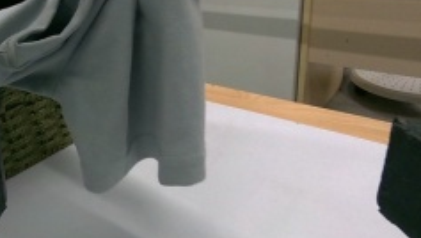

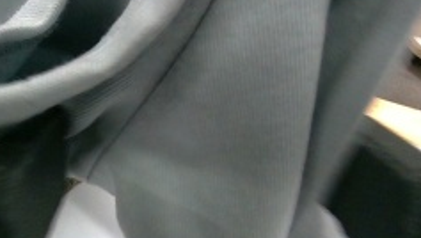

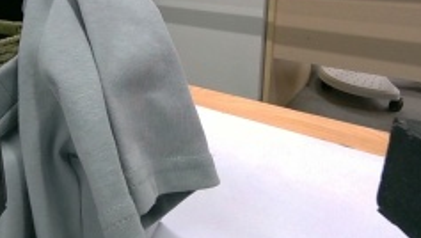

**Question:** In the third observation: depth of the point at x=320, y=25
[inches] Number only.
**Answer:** 56.7

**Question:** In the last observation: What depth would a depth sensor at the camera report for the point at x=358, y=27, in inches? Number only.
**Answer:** 54.4

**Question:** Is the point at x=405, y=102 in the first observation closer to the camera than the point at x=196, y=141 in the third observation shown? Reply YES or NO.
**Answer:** NO

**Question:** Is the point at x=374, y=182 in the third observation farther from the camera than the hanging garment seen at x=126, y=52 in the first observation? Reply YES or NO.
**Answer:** YES

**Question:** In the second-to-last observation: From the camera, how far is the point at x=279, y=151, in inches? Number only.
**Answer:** 3.0

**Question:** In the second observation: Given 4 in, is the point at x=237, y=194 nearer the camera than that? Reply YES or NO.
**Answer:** YES

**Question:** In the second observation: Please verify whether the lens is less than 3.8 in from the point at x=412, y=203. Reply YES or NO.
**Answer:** YES

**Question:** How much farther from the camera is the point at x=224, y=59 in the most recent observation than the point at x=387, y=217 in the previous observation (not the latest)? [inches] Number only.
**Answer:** 61.7

